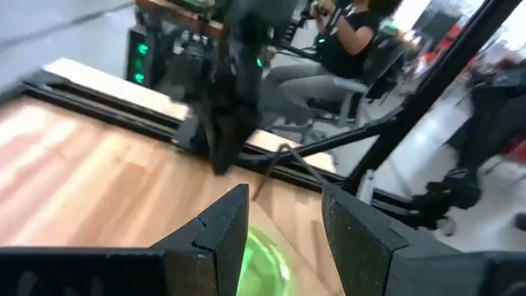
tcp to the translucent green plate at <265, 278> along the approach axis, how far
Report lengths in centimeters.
About 20.1cm.

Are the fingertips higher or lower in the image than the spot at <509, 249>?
Higher.

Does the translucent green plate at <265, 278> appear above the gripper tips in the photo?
No.

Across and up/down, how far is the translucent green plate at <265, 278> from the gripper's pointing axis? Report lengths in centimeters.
0.9cm left and 25.0cm down.

